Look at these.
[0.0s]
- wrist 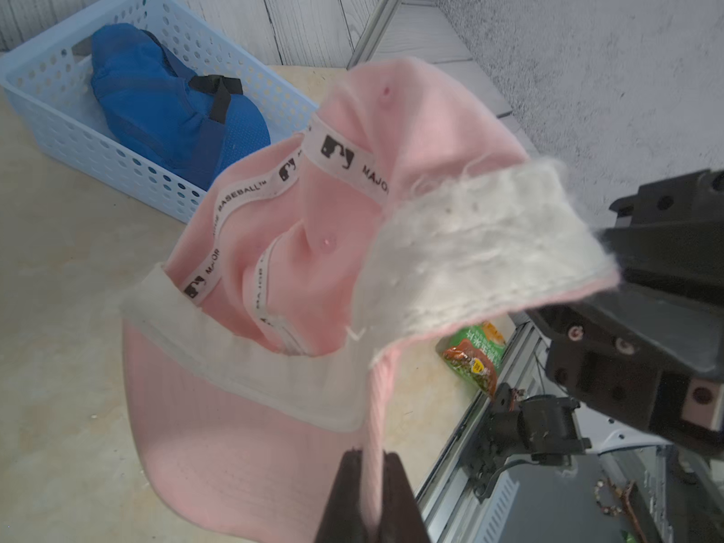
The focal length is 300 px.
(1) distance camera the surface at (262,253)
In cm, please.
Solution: The surface at (262,253) is at a depth of 15.8 cm.
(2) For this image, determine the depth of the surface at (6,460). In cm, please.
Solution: The distance between the lens and the surface at (6,460) is 22.8 cm.
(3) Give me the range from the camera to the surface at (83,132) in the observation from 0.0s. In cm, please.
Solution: Seen from the camera, the surface at (83,132) in the observation from 0.0s lies at a depth of 29.2 cm.
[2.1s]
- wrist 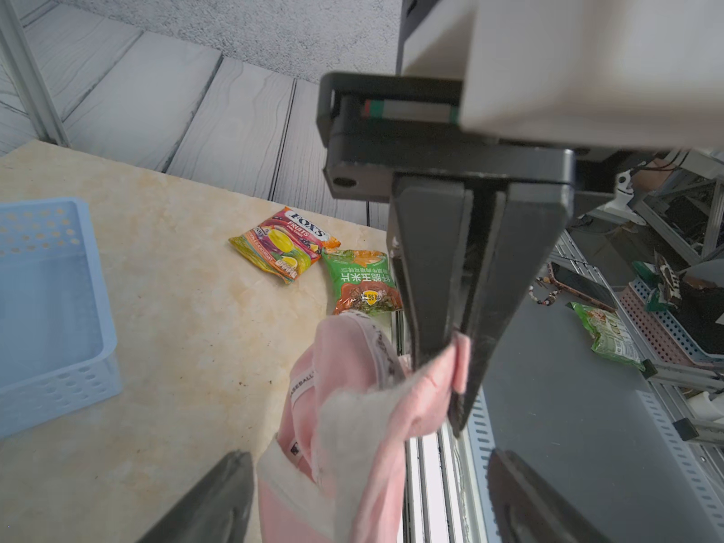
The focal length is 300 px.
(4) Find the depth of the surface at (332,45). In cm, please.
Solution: The range from the camera to the surface at (332,45) is 54.8 cm.
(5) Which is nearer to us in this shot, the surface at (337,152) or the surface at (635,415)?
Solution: Checking the surface at (337,152) against the surface at (635,415), the one with less depth is the surface at (337,152).
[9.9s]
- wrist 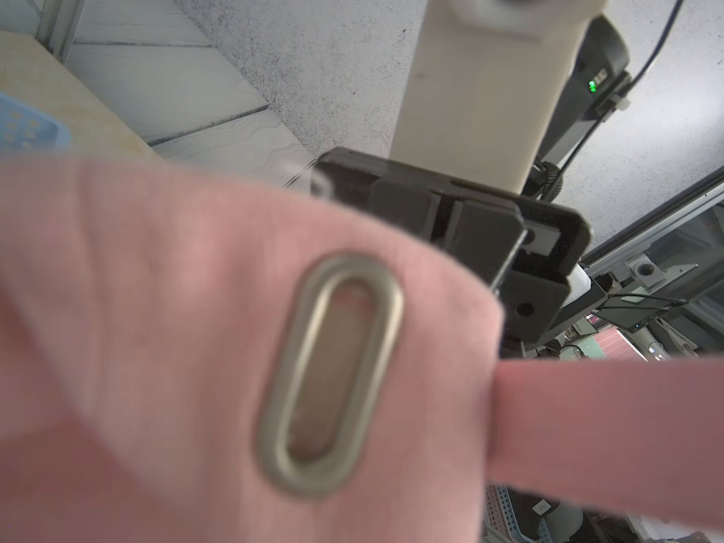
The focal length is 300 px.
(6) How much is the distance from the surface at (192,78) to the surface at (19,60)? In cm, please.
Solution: The distance separating the surface at (192,78) and the surface at (19,60) is roughly 23.1 cm.
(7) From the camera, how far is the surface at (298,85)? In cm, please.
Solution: Looking through the camera, the surface at (298,85) is about 59.2 cm away.
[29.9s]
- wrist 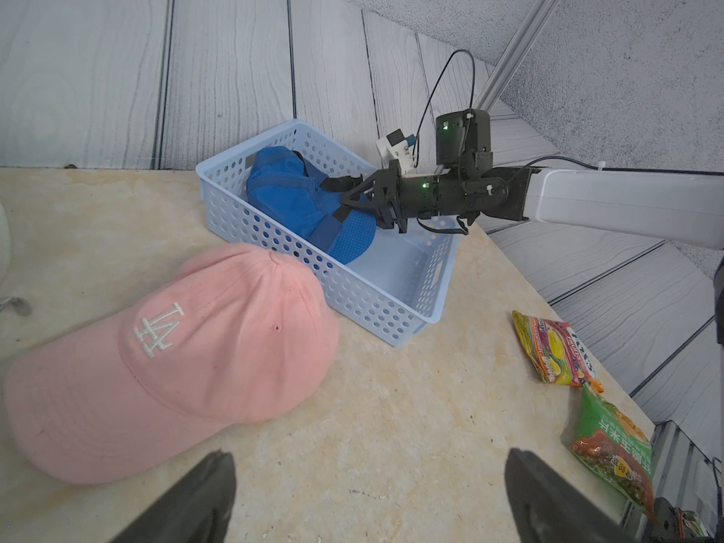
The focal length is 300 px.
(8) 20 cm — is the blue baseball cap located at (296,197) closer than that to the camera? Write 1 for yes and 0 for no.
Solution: 0
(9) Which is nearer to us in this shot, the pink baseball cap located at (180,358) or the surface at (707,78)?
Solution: Looking at the pink baseball cap located at (180,358) and the surface at (707,78), what sits nearer the lens is the pink baseball cap located at (180,358).
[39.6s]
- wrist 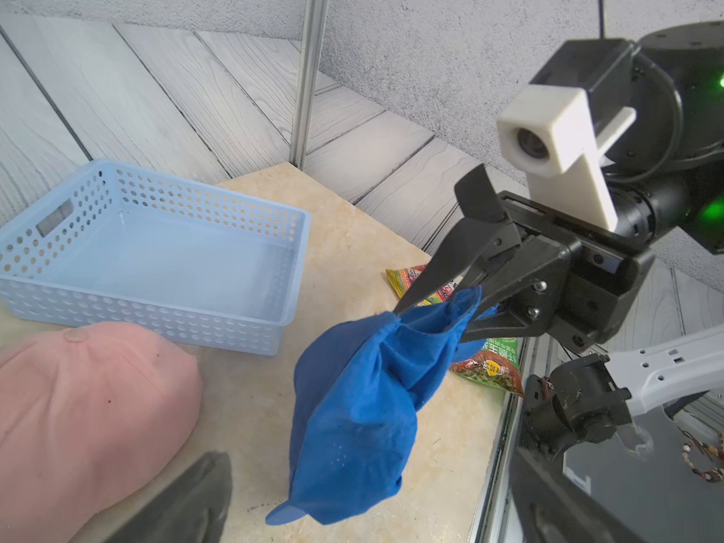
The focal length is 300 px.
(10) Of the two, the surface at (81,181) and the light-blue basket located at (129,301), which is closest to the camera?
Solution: Between the surface at (81,181) and the light-blue basket located at (129,301), the one closer to the camera is the light-blue basket located at (129,301).
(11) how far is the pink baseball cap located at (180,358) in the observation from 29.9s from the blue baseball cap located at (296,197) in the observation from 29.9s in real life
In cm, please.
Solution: The segment joining the blue baseball cap located at (296,197) in the observation from 29.9s and the pink baseball cap located at (180,358) in the observation from 29.9s has a length of 26.4 cm.
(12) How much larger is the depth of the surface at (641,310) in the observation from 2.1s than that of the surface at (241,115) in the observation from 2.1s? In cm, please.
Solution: The additional distance from the camera to the surface at (641,310) in the observation from 2.1s, beyond the surface at (241,115) in the observation from 2.1s, is 17.2 cm.
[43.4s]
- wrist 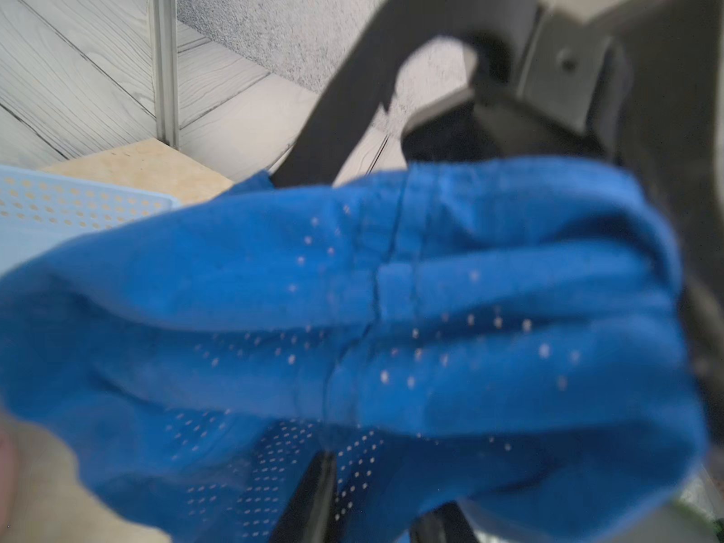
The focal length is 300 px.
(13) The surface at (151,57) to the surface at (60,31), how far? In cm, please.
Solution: The distance from the surface at (151,57) to the surface at (60,31) is 14.9 cm.
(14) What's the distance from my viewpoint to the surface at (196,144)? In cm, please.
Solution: The depth at the surface at (196,144) is 68.1 cm.
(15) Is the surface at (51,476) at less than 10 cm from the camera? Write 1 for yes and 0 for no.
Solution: 0
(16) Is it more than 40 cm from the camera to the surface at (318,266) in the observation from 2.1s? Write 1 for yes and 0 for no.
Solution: 1
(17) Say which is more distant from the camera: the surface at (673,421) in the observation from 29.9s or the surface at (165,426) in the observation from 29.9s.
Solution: As for the surface at (673,421) in the observation from 29.9s and the surface at (165,426) in the observation from 29.9s, the farther away is the surface at (673,421) in the observation from 29.9s.
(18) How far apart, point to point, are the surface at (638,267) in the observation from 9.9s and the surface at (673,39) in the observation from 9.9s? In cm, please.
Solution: The distance separating the surface at (638,267) in the observation from 9.9s and the surface at (673,39) in the observation from 9.9s is roughly 36.5 cm.
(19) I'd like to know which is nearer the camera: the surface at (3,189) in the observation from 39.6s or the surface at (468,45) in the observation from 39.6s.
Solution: Looking at the surface at (3,189) in the observation from 39.6s and the surface at (468,45) in the observation from 39.6s, what sits nearer the lens is the surface at (3,189) in the observation from 39.6s.
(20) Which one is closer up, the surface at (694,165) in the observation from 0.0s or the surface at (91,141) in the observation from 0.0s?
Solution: Comparing the surface at (694,165) in the observation from 0.0s with the surface at (91,141) in the observation from 0.0s, the nearer to the camera is the surface at (91,141) in the observation from 0.0s.
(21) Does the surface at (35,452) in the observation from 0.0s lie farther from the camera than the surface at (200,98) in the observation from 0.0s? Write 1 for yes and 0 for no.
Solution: 0
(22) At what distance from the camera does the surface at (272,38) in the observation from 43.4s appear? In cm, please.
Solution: Seen from the camera, the surface at (272,38) in the observation from 43.4s lies at a depth of 57.5 cm.
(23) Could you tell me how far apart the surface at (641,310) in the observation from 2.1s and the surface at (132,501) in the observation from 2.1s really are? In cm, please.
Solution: From the surface at (641,310) in the observation from 2.1s to the surface at (132,501) in the observation from 2.1s it is 105.7 cm.
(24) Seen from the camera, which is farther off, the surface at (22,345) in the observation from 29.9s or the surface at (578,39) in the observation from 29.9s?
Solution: Comparing how far the surface at (22,345) in the observation from 29.9s and the surface at (578,39) in the observation from 29.9s are from the camera, the farther is the surface at (578,39) in the observation from 29.9s.
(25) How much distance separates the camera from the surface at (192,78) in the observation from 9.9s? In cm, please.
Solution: The surface at (192,78) in the observation from 9.9s has a depth from the camera of 58.2 cm.
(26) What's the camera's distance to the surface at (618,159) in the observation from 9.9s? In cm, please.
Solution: The distance from the camera to the surface at (618,159) in the observation from 9.9s is 58.4 cm.
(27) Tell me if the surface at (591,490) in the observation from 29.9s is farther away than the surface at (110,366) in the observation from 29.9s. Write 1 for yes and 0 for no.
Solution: 1
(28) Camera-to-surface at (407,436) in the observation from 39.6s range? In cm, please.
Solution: The camera is separated from the surface at (407,436) in the observation from 39.6s by 14.0 cm.
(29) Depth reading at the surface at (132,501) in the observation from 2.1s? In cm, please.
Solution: Measured from the camera, the surface at (132,501) in the observation from 2.1s is 27.4 cm away.
